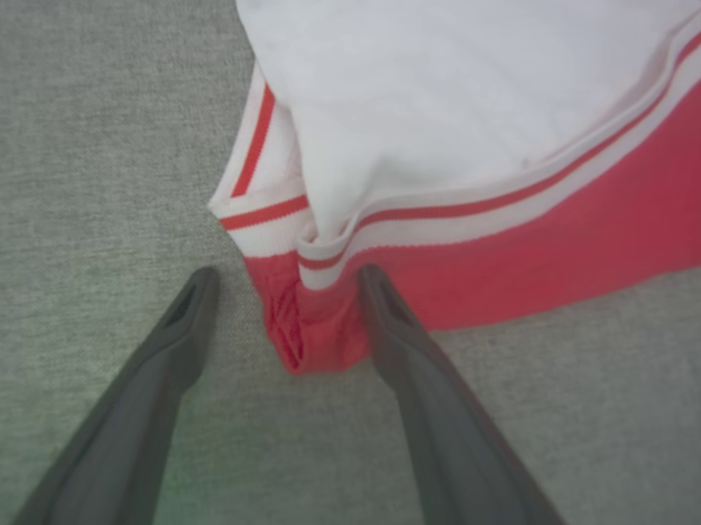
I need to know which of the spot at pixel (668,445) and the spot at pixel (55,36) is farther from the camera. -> Looking at the spot at pixel (668,445) and the spot at pixel (55,36), the one further back is the spot at pixel (668,445).
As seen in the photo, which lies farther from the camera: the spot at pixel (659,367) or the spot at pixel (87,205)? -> Out of the spot at pixel (659,367) and the spot at pixel (87,205), the one further from the camera is the spot at pixel (659,367).
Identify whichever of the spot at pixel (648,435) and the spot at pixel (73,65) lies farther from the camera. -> In terms of distance to the camera, between the spot at pixel (648,435) and the spot at pixel (73,65) the larger belongs to the spot at pixel (648,435).
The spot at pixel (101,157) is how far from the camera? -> The estimated depth of the spot at pixel (101,157) from the camera is 9.3 centimetres.
